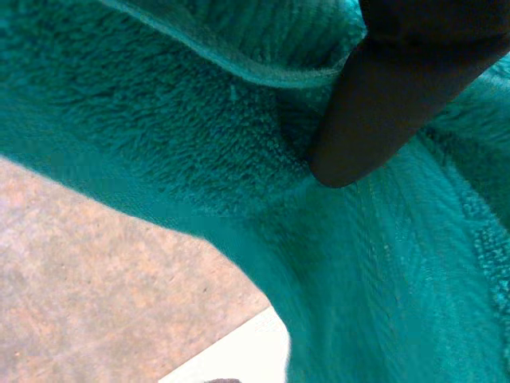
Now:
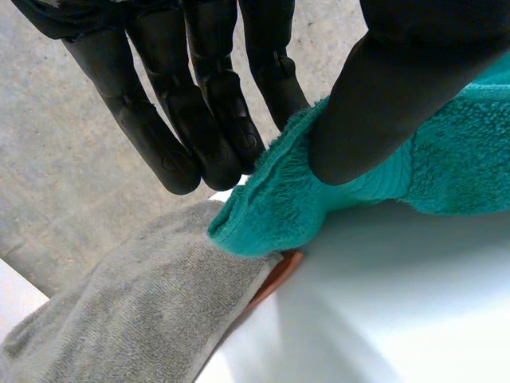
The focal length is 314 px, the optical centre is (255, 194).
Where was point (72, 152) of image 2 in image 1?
[90, 286]
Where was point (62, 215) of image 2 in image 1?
[65, 350]
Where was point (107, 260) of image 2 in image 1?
out of view
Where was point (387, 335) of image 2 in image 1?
out of view
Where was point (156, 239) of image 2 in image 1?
out of view
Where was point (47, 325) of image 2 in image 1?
out of view
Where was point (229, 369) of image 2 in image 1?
out of view
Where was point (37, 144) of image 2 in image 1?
[59, 277]
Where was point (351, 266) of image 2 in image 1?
out of view
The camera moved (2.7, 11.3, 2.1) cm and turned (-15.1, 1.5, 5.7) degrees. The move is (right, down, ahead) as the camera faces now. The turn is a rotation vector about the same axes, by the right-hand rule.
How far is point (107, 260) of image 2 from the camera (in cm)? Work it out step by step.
Same point in image 1: out of view, so can't triangulate
Depth by eye ≈ 34.4 cm
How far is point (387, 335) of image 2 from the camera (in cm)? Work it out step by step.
Same point in image 1: out of view, so can't triangulate
Depth by eye ≈ 20.3 cm
